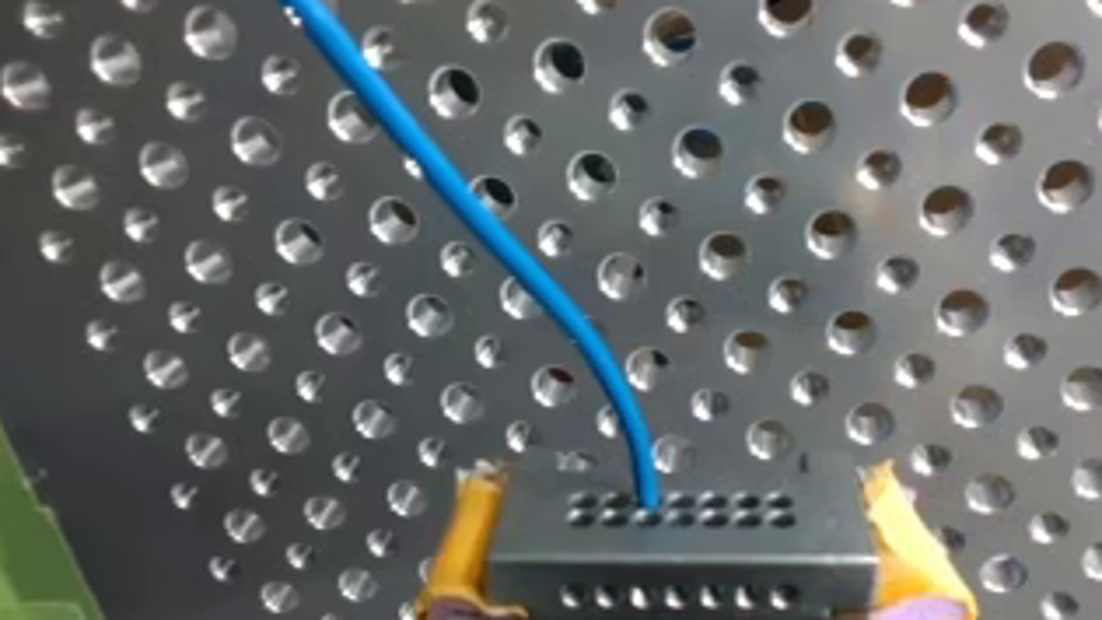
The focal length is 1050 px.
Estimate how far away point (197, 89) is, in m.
0.19
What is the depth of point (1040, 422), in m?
0.20
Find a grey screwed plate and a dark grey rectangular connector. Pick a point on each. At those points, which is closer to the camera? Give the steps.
Grey screwed plate: at (939, 169), depth ≈ 18.4 cm
Dark grey rectangular connector: at (739, 551), depth ≈ 11.0 cm
Comparison: 11.0 < 18.4
Answer: dark grey rectangular connector
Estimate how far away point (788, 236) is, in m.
0.19
